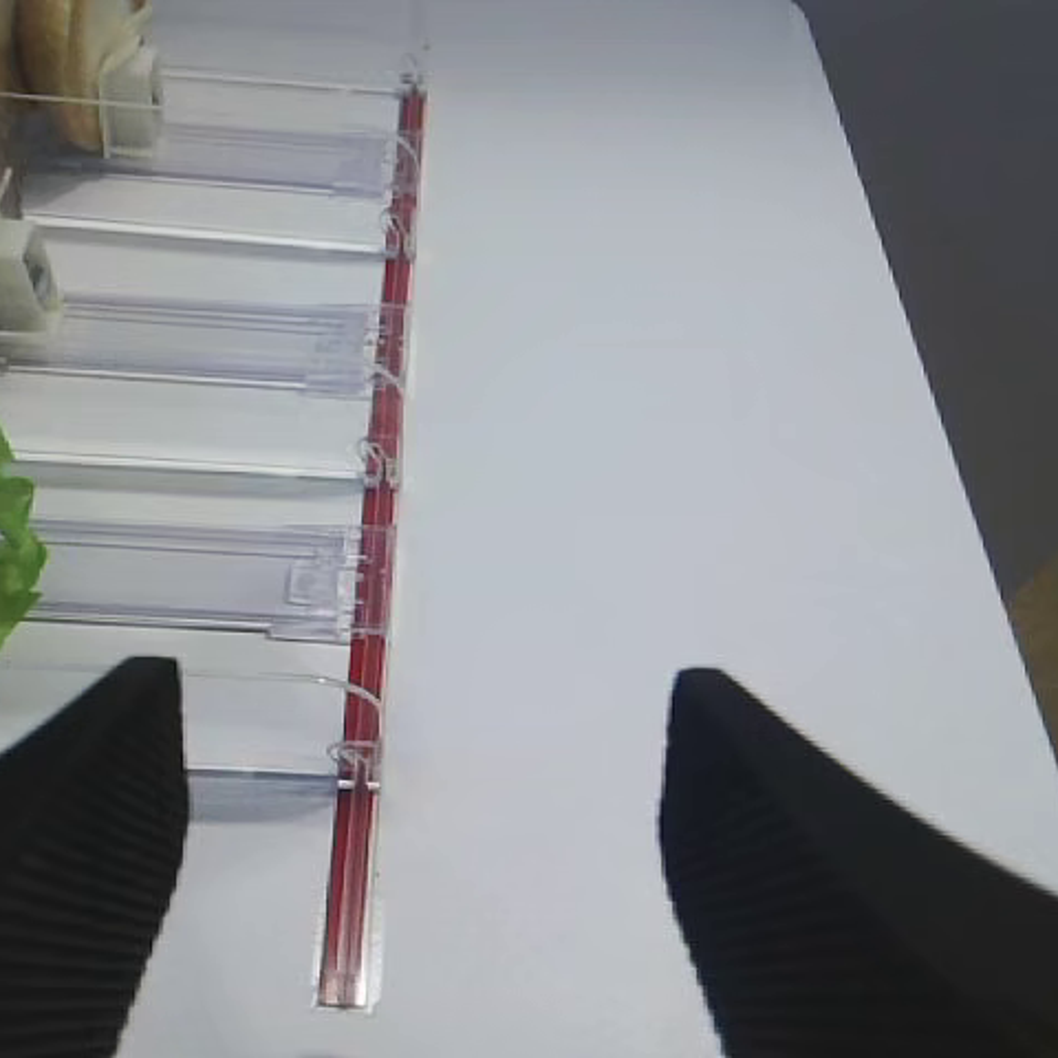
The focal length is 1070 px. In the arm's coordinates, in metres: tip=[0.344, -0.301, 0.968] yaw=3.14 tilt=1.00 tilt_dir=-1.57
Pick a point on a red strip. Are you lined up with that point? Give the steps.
Red strip: at (353, 843)
Going straight down, the gripper lands at: (431, 1019)
Error right in the picture ≈ -0.021 m
Error up in the picture ≈ 0.043 m
Picture right, in the arm's axes = (cos(yaw), sin(yaw)) = (cos(3.14), sin(3.14)) = (-1.000, 0.002)
Picture up, in the arm's axes = (-sin(yaw), cos(yaw)) = (-0.002, -1.000)
Move = error right × picture right + error up × picture up = -0.021 × (-1.000, 0.002) + 0.043 × (-0.002, -1.000) = (0.021, -0.043) m
New position = tip + move = (0.344, -0.301) + (0.021, -0.043) = (0.365, -0.344) m
Distance to move = √(0.021² + (-0.043)²) = 0.048 m
Lined up (within 0.02 m)? 0.048 ≥ 0.02, so no
